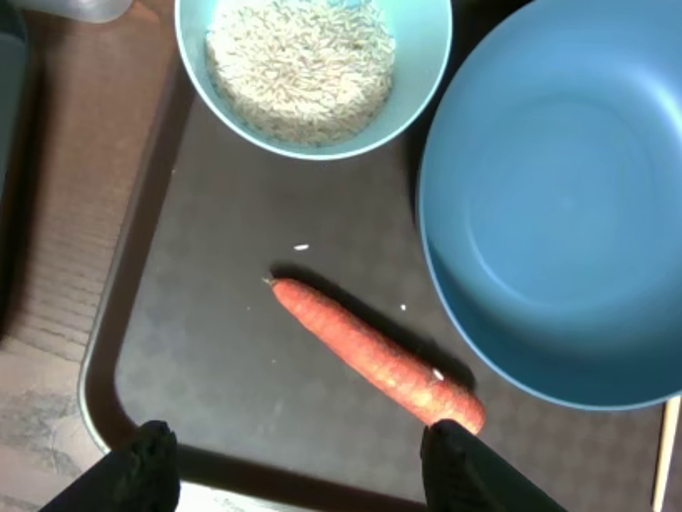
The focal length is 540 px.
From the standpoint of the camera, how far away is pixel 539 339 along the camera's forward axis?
0.30 metres

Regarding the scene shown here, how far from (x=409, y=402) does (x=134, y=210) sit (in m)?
0.17

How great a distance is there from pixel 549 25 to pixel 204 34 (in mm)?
165

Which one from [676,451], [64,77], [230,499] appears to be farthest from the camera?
[676,451]

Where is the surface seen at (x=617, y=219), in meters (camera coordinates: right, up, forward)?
(0.153, 0.020, 0.314)

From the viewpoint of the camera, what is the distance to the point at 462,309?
0.27 meters

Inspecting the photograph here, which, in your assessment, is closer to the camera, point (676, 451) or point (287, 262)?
point (287, 262)

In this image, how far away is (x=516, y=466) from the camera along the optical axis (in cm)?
31.5

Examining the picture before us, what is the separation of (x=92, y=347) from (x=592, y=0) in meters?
0.29

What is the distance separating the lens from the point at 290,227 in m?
0.28

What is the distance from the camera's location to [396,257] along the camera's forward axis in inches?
11.51

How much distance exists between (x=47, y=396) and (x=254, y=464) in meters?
0.11

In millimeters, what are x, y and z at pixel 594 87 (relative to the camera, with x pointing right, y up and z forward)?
(136, 91, 303)

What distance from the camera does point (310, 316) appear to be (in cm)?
26.8

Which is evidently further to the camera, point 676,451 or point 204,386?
point 676,451

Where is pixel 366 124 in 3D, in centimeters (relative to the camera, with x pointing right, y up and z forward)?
(1.2, 6.4, 26.7)

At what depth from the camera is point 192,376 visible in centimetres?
27.5

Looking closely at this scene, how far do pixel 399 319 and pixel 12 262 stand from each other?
20.0 centimetres

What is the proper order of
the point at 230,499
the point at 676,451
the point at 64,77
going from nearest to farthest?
1. the point at 64,77
2. the point at 230,499
3. the point at 676,451

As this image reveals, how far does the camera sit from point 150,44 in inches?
10.32

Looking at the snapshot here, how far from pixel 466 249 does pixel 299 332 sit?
100mm

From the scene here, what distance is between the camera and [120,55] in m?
0.26
